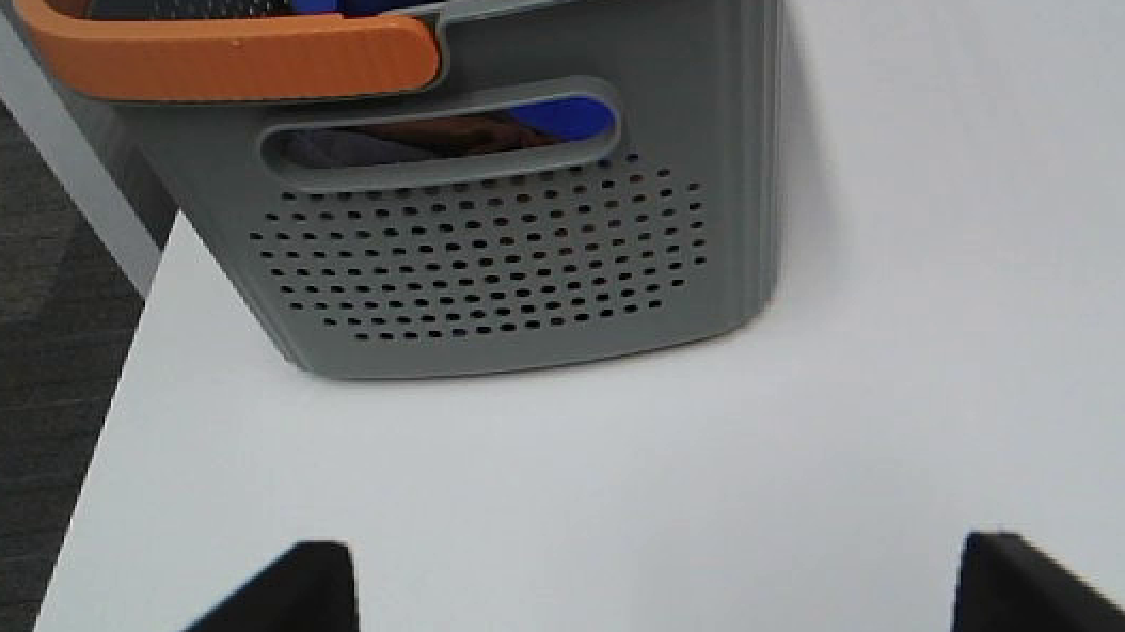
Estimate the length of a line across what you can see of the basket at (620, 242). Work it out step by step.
Real span ≈ 22.3 cm
Edge pixels: (124, 123), (778, 123)
Apparent span = 778 - 124 = 654 px
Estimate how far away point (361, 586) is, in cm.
40.8
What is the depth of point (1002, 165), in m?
0.519
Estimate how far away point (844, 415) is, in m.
0.435
